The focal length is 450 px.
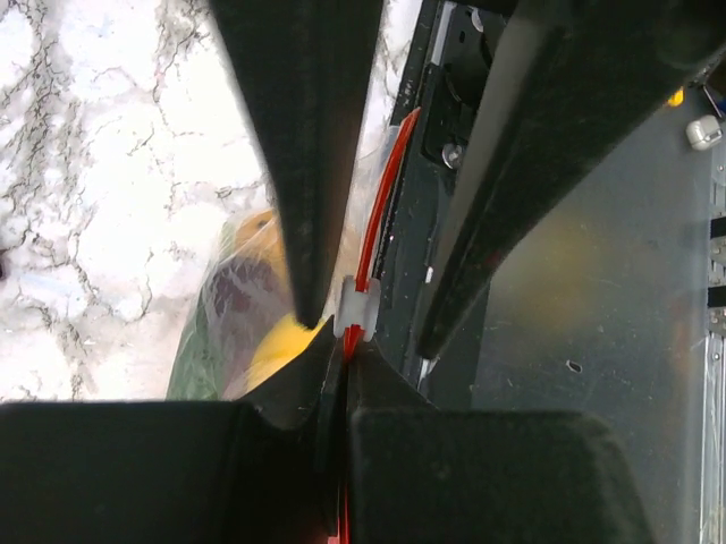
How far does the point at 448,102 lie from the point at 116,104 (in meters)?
0.313

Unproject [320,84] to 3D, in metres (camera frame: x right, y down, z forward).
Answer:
(-0.006, -0.025, 0.058)

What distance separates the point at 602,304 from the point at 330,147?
1.819ft

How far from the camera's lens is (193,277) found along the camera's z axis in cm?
34.1

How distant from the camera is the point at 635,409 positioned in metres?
0.535

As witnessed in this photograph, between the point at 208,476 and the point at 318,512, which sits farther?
the point at 318,512

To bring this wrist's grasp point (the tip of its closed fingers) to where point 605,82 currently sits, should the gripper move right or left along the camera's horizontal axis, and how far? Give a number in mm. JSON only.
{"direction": "right", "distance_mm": 32}

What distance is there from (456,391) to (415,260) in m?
0.132

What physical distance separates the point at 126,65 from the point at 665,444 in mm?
706

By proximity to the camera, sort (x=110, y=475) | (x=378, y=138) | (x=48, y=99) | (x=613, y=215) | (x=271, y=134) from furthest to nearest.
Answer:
(x=613, y=215) → (x=378, y=138) → (x=48, y=99) → (x=271, y=134) → (x=110, y=475)

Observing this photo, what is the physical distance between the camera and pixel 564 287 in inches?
20.10

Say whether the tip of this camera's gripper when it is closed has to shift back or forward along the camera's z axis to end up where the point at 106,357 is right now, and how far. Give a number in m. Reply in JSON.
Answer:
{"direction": "forward", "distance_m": 0.160}

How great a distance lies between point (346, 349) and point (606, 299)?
1.713ft

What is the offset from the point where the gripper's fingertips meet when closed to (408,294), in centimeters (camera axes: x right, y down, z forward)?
(4.7, -0.3, 27.5)

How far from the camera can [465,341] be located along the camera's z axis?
0.439m

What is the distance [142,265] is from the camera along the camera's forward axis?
0.327 m

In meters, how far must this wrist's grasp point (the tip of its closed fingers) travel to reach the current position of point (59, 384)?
0.253

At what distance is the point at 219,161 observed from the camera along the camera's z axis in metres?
0.363

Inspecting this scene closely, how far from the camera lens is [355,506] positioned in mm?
29

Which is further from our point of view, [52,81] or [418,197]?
[418,197]

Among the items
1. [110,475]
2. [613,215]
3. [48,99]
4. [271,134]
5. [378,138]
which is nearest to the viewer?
[110,475]

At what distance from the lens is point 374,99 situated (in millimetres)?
439

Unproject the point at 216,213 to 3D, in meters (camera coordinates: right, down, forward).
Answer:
(-0.120, -0.051, 0.356)

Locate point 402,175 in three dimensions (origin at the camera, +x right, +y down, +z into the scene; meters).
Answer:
(0.036, -0.102, 0.444)

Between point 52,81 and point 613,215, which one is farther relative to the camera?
point 613,215

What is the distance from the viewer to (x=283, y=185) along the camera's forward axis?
7.0 cm

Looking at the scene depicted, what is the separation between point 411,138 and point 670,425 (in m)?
0.487
